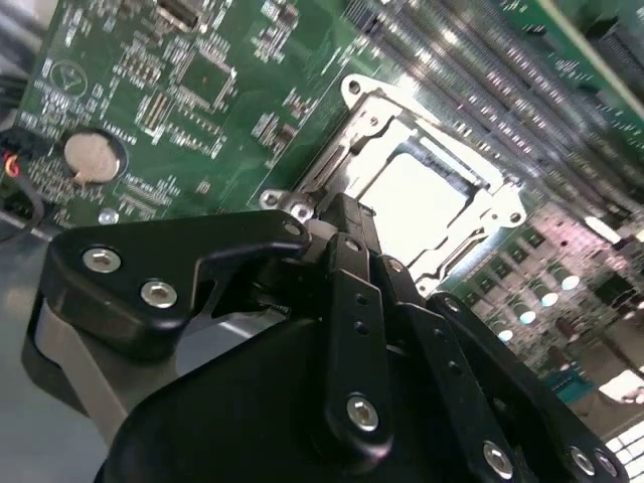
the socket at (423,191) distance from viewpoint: 6.5in
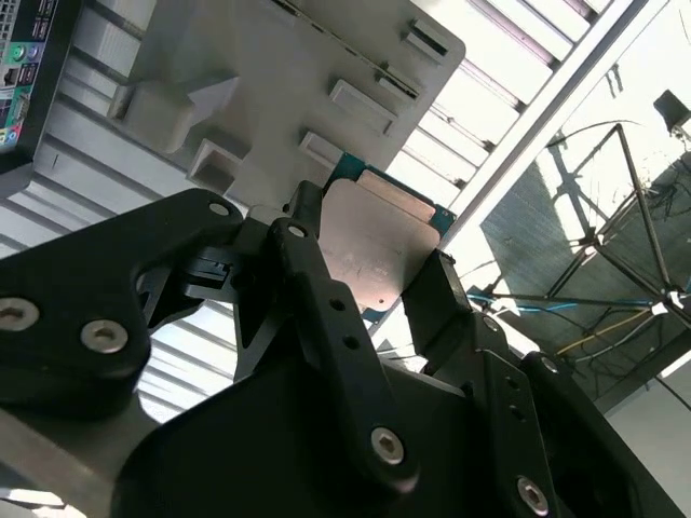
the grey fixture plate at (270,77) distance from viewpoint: 13.4in
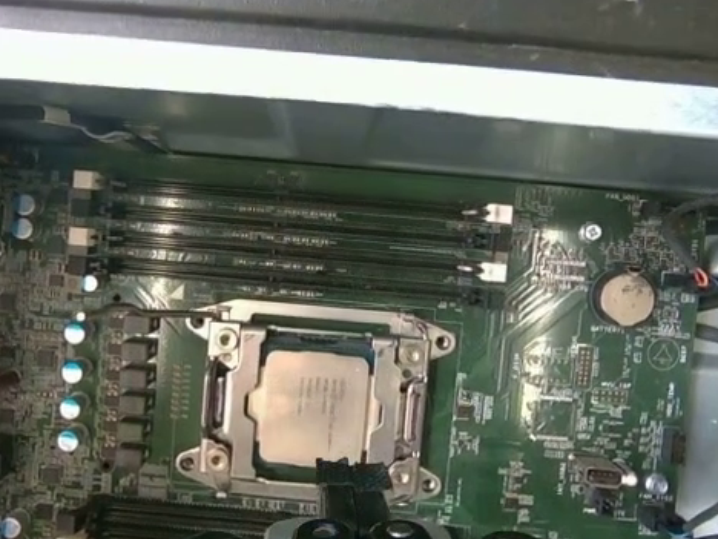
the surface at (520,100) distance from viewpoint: 3.3in
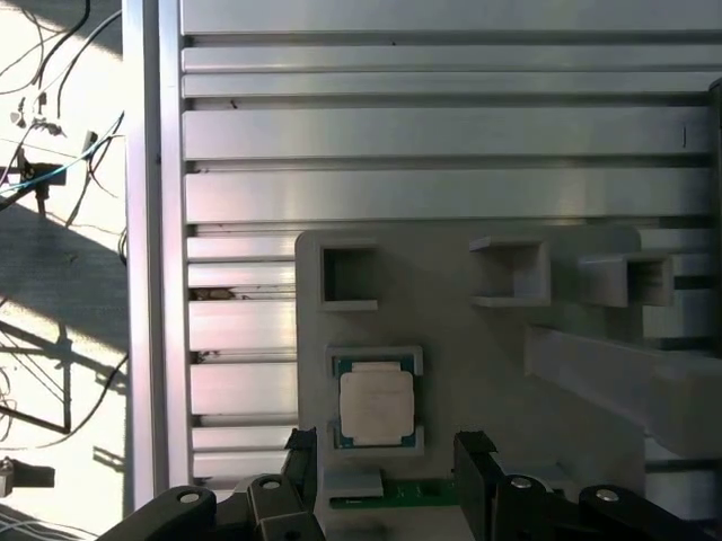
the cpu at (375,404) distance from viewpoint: 10.2in
